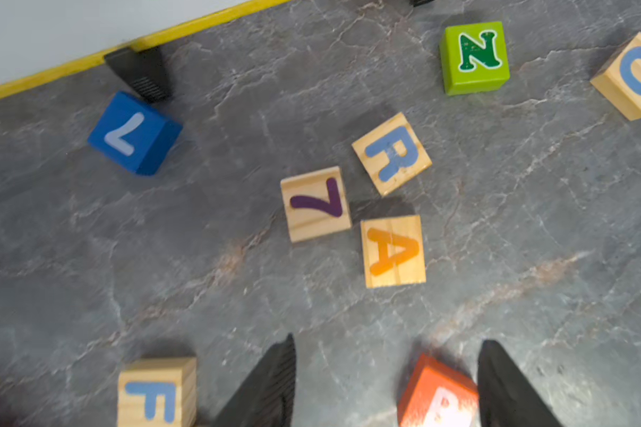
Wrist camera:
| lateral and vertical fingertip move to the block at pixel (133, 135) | left 11.8 centimeters, up 2.0 centimeters |
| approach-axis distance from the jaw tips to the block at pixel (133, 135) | 9.9 centimeters |
